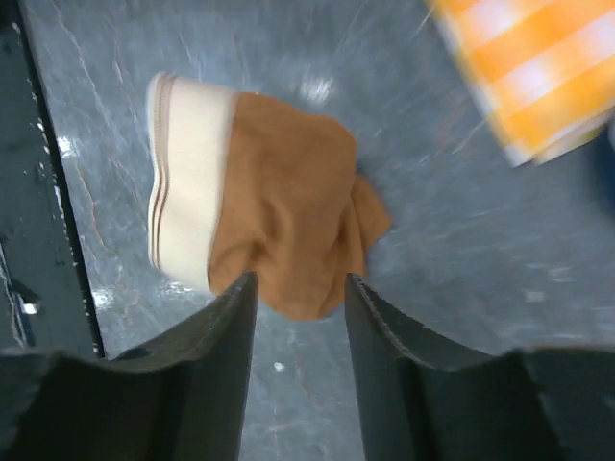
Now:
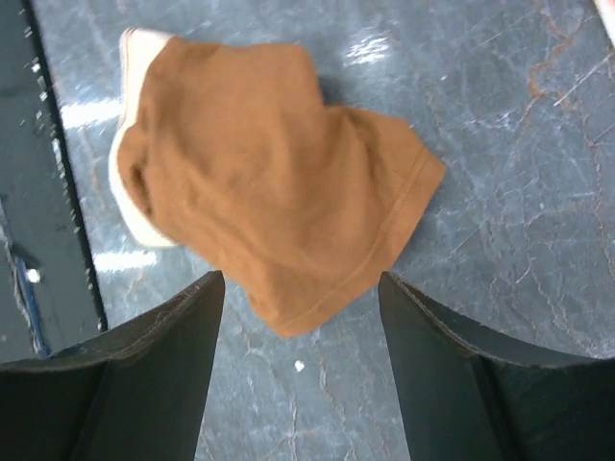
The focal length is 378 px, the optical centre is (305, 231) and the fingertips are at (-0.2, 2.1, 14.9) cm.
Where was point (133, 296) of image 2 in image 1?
[128, 319]
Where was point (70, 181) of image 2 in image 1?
[70, 222]
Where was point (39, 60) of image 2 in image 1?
[42, 119]
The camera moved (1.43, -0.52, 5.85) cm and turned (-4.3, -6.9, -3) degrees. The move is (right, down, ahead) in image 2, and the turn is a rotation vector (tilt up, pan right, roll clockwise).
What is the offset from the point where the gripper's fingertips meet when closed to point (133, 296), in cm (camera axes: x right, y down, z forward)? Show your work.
Match in image 1: (128, 319)
Lens distortion: small
With the camera's turn undone = (128, 319) rotated by (4.3, 6.9, 3) degrees = (179, 279)
Shift in x = 179 - 133 = 46 px
Pixels from centre = 179 - 305 = -126 px
Depth = (focal length * move right - pixels from centre * move ahead) / shift = (378 * 1.43 - (-126) * 5.85) / 46 = (540.54 - (-737.1)) / 46 = 1277.64 / 46 = 27.8 cm
Right of the camera ≈ -12.8 cm
Down from the camera ≈ 4.8 cm
From the fingertips = (right, down, depth) - fingertips = (-12.8, 4.8, 27.8) - (-0.2, 2.1, 14.9) = (-12.6, 2.7, 12.9) cm
Between the fingers? no
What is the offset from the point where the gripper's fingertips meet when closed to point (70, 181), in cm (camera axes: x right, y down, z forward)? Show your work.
Match in image 1: (70, 222)
Lens distortion: small
With the camera's turn undone = (70, 222) rotated by (4.3, 6.9, 3) degrees = (129, 185)
Shift in x = 129 - 70 = 59 px
Pixels from centre = 129 - 305 = -176 px
Depth = (focal length * move right - pixels from centre * move ahead) / shift = (378 * 1.43 - (-176) * 5.85) / 59 = (540.54 - (-1029.6)) / 59 = 1570.14 / 59 = 26.6 cm
Right of the camera ≈ -16.8 cm
Down from the camera ≈ -3.5 cm
From the fingertips = (right, down, depth) - fingertips = (-16.8, -3.5, 26.6) - (-0.2, 2.1, 14.9) = (-16.6, -5.6, 11.7) cm
Between the fingers? no
